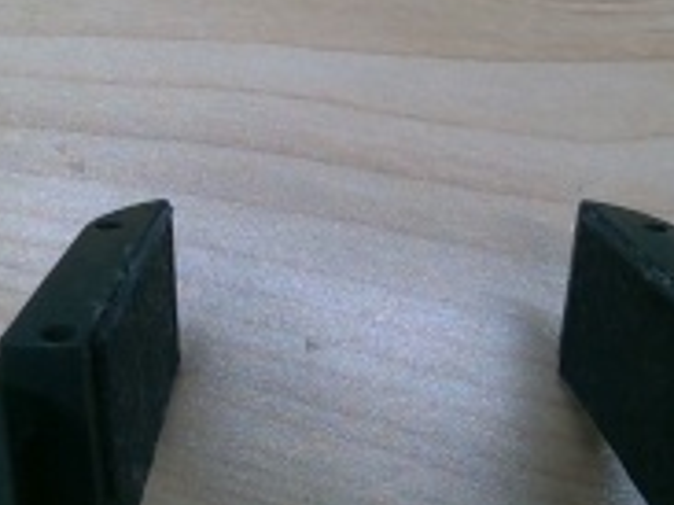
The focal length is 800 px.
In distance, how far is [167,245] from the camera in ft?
0.324

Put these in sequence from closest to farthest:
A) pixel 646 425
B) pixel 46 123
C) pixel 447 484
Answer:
pixel 646 425 → pixel 447 484 → pixel 46 123

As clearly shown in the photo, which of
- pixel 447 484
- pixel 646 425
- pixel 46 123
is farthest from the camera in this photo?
pixel 46 123

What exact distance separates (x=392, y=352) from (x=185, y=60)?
0.062 metres

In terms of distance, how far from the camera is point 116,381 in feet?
0.233

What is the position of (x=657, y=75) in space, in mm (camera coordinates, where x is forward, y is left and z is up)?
(137, -54, 30)

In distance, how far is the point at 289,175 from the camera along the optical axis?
4.95 inches

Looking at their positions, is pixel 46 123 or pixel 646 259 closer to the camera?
pixel 646 259

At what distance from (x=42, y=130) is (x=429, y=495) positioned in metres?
0.082

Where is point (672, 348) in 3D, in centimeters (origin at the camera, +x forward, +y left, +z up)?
(7.6, -3.1, -0.9)

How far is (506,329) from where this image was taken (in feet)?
0.377

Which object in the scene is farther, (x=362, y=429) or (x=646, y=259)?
(x=362, y=429)

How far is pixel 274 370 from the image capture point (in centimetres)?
11.1

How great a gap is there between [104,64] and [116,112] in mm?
10

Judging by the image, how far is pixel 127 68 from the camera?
5.29 inches

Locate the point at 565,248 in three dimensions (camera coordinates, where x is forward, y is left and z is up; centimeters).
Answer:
(12.1, -3.4, 0.1)

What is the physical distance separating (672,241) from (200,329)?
63 millimetres

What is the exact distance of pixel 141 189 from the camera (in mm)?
124

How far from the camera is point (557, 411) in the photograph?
110 millimetres

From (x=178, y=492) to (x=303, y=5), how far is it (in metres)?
0.085

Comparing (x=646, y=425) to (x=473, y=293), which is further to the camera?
(x=473, y=293)

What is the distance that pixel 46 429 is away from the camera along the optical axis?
0.219 feet
